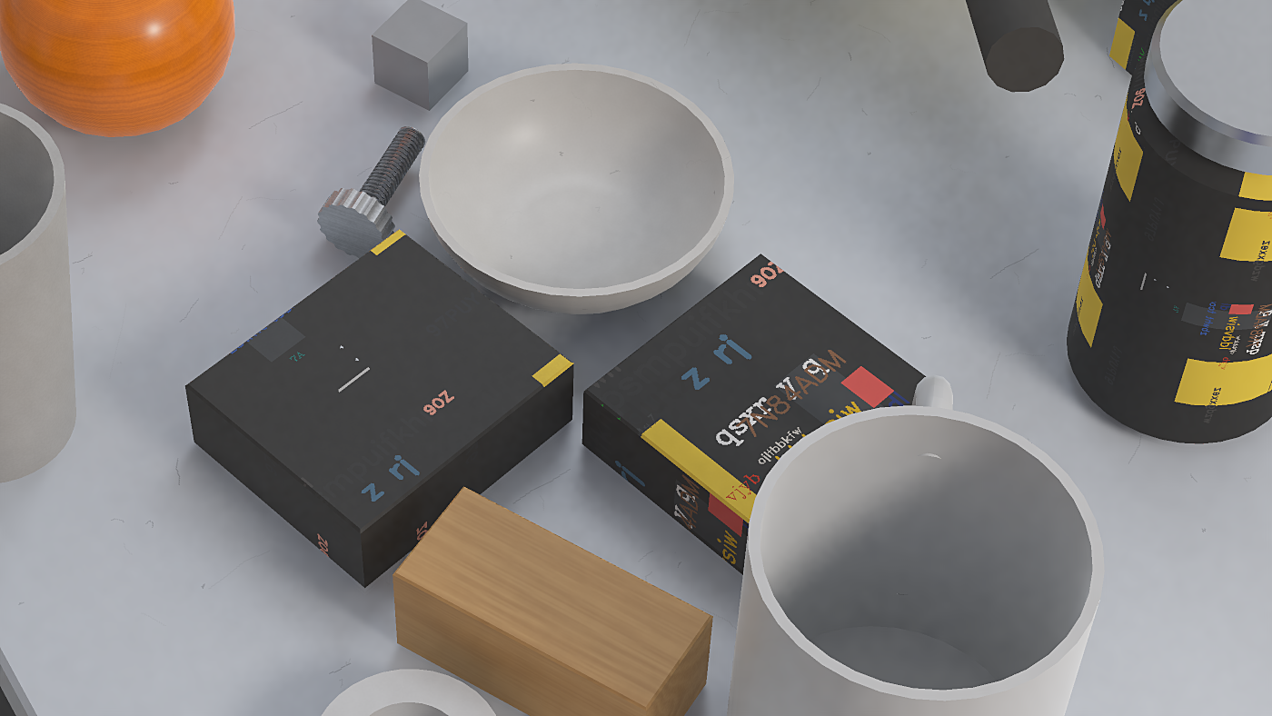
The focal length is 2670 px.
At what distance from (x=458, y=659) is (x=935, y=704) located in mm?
167

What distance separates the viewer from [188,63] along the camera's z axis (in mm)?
854

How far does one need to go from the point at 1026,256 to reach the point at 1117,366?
7.6 cm

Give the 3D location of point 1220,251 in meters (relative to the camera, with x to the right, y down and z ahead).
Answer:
(0.165, -0.030, 0.750)

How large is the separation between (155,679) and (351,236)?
16.7cm

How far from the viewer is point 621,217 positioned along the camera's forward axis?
87.1 cm

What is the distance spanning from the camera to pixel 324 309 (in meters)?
0.810

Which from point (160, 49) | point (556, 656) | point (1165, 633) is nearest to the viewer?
point (556, 656)

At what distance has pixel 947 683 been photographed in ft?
2.507

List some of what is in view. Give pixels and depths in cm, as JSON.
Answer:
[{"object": "block", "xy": [546, 619], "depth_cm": 73.5}, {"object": "bowl", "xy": [576, 186], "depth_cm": 87.9}]

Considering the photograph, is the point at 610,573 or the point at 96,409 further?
the point at 96,409

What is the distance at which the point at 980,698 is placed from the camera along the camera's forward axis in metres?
0.644

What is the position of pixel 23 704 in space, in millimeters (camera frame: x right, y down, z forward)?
(-174, 98, 756)

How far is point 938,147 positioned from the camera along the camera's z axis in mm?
901

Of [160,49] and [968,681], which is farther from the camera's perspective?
[160,49]

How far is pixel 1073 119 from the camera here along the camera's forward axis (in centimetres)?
91.2

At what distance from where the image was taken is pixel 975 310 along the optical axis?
0.857 m
